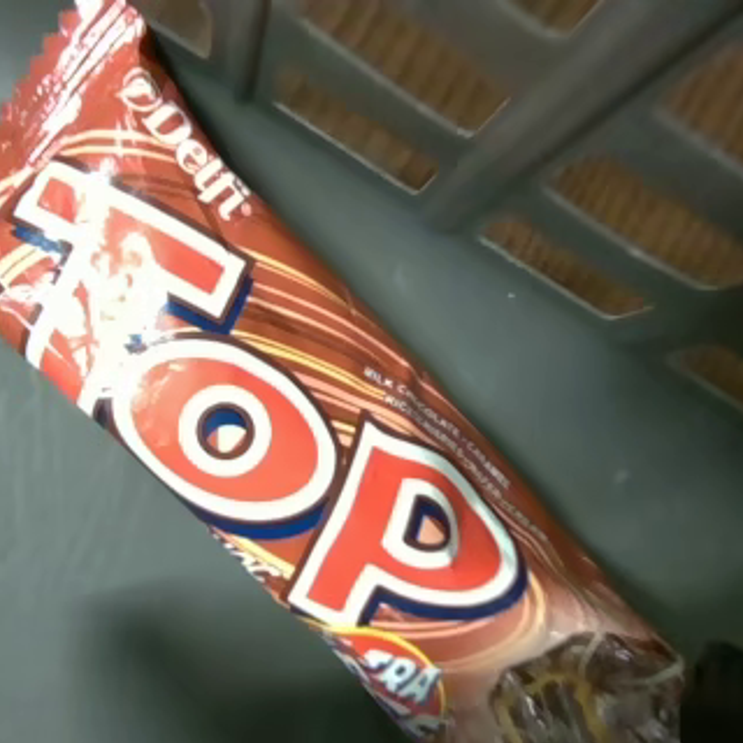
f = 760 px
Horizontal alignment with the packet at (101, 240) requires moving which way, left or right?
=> left
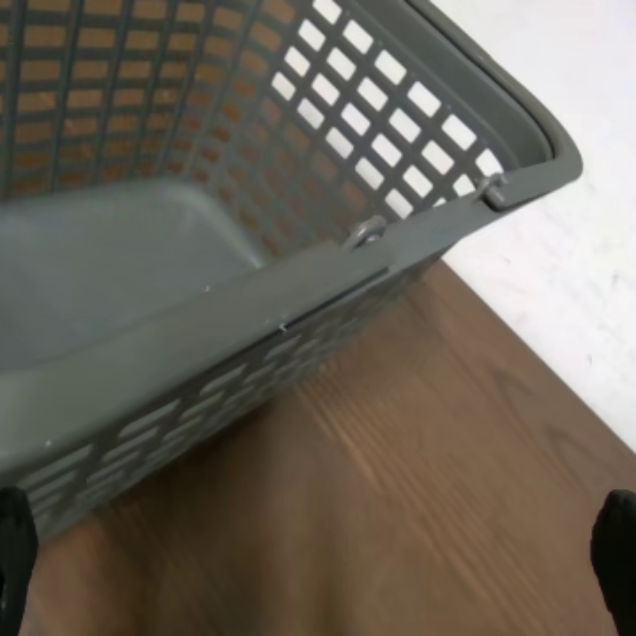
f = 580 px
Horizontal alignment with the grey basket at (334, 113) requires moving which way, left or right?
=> right
